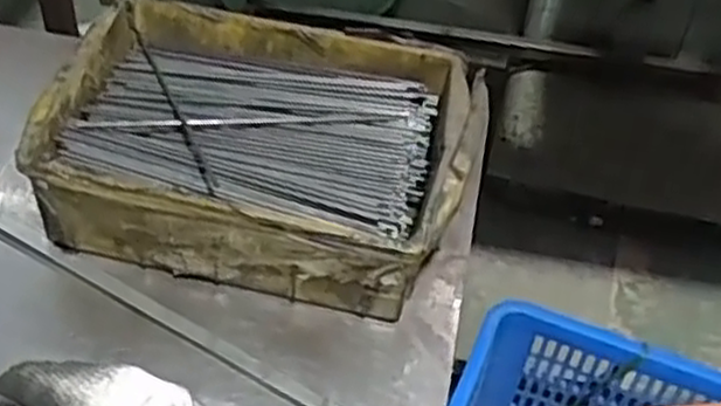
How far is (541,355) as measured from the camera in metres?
1.09

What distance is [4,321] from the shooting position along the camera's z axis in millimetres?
503

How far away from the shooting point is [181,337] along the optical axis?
1.646ft

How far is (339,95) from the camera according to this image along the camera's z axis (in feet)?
1.90

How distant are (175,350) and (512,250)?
1.06 m

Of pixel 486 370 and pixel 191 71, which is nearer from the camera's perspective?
pixel 191 71

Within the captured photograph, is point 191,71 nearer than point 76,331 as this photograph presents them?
No

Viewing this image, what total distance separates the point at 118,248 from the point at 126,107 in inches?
3.64

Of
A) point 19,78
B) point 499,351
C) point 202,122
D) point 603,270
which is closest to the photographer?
point 202,122

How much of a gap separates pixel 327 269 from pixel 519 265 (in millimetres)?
1023

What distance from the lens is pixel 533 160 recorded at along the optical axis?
5.082 feet

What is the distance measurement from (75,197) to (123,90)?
0.10 meters

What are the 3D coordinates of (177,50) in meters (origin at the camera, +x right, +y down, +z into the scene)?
(-0.128, -0.106, 0.614)

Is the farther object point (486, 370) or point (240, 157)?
point (486, 370)

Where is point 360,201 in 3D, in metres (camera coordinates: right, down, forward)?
(0.000, -0.001, 0.516)

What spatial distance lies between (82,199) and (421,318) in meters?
0.21

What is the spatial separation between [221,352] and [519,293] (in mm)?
1041

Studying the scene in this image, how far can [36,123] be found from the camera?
0.51m

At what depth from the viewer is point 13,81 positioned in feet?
2.15

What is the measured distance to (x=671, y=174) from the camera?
170.0cm

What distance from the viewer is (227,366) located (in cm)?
49.4

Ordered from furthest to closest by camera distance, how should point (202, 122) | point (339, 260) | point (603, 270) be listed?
1. point (603, 270)
2. point (202, 122)
3. point (339, 260)

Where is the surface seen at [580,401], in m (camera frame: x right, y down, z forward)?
(0.277, 0.251, 1.126)
